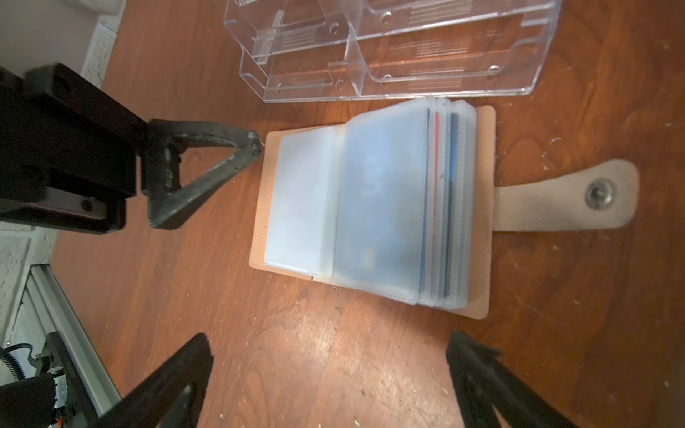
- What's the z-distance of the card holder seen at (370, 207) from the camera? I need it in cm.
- about 13.1 cm
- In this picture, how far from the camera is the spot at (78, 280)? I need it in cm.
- about 38.5 cm
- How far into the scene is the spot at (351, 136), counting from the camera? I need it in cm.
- about 14.5 cm
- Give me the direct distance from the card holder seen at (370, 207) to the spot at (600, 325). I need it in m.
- about 0.108 m
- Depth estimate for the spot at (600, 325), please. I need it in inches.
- about 4.0 in
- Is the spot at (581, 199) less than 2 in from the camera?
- nope
